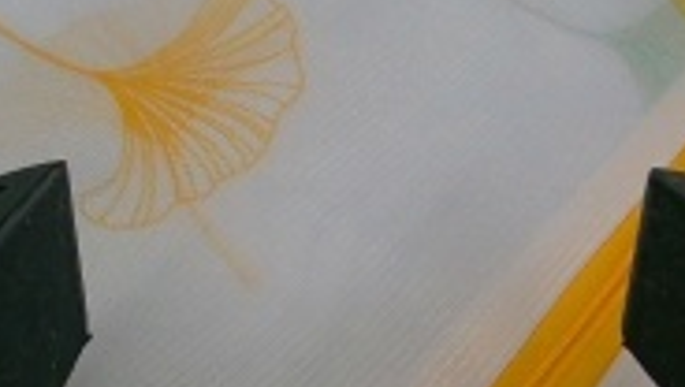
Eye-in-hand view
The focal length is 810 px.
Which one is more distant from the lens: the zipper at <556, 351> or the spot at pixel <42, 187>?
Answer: zipper at <556, 351>
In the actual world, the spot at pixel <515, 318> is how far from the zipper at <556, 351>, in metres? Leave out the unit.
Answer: 0.008
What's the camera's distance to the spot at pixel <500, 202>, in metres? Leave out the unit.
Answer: 0.142
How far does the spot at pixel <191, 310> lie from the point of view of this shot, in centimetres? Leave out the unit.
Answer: 12.2
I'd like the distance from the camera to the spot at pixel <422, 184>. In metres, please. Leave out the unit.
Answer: 0.141
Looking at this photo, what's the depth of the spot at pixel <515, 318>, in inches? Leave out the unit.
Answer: 5.1
